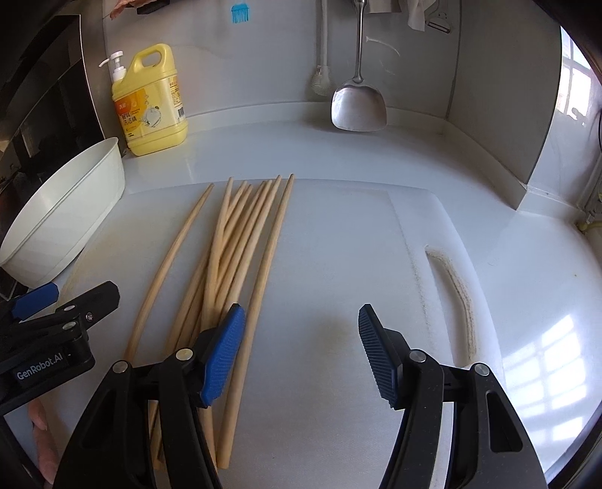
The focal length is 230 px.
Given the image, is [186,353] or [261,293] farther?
[261,293]

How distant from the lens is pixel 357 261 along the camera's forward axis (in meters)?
0.157

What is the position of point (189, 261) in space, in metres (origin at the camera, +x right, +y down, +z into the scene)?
(-0.085, 0.003, 0.161)

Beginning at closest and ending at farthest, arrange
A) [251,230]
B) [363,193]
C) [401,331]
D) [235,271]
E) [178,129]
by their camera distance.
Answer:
[401,331]
[235,271]
[251,230]
[363,193]
[178,129]

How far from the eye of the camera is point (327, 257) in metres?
0.160

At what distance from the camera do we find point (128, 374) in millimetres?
56

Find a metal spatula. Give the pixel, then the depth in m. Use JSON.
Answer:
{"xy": [357, 105], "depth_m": 0.309}

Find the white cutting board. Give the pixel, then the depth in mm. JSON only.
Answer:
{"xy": [338, 244], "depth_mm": 168}

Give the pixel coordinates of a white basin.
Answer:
(67, 210)

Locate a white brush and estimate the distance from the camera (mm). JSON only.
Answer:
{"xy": [321, 81], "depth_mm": 330}

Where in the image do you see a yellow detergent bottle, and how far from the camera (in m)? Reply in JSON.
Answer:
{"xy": [154, 101], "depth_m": 0.274}

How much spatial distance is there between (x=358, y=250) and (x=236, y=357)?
0.356ft

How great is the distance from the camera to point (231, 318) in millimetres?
103

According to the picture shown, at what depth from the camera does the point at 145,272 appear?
154 mm

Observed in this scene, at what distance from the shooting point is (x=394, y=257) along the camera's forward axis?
16.0 centimetres

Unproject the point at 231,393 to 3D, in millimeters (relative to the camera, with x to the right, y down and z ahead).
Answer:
(-37, 71, 102)

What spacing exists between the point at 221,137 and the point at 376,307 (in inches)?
15.03

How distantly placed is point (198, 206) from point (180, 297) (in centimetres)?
9.8

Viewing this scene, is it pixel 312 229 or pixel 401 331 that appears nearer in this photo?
pixel 401 331

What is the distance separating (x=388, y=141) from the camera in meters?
0.325

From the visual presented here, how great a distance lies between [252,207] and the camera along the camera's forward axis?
18.7 centimetres

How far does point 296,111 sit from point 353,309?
0.399 meters
